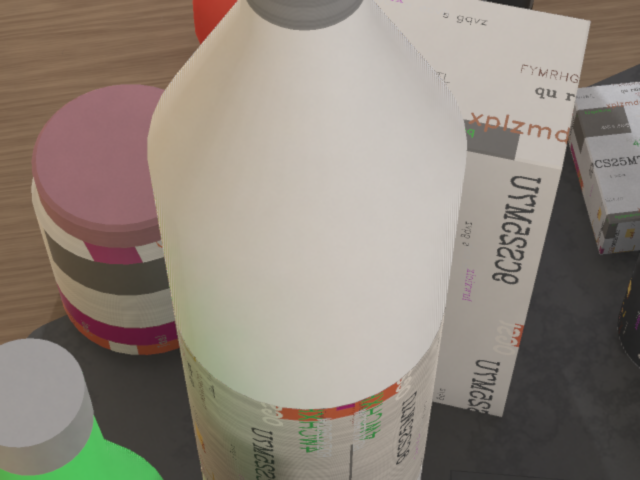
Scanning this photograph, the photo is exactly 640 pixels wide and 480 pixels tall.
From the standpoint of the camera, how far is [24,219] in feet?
2.173

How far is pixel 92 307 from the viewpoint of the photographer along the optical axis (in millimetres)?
588

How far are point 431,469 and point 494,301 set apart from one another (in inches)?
3.84

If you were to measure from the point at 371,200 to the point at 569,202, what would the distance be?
1.042ft

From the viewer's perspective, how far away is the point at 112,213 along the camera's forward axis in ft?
1.776

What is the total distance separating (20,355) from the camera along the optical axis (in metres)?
0.360

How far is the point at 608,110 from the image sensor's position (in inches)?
25.97

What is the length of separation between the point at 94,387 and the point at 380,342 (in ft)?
0.768

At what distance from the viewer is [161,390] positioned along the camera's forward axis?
0.612 metres

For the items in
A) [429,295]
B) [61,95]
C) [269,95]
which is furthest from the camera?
[61,95]

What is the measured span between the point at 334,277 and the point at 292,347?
0.039 meters

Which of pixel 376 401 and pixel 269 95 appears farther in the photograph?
pixel 376 401

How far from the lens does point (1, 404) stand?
352 millimetres

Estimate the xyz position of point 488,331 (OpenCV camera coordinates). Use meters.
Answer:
(0.064, 0.035, 0.548)

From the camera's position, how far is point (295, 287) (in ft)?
1.232

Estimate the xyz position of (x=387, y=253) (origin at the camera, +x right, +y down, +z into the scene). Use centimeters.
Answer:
(1.8, 0.4, 37.3)

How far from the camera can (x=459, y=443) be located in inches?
23.56

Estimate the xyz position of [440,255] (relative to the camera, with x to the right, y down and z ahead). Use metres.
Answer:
(0.034, 0.004, 0.400)

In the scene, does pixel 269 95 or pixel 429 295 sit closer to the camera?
pixel 269 95

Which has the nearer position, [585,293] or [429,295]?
[429,295]

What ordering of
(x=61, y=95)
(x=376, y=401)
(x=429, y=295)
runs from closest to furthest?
(x=429, y=295)
(x=376, y=401)
(x=61, y=95)

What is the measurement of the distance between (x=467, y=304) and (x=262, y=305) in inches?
6.50
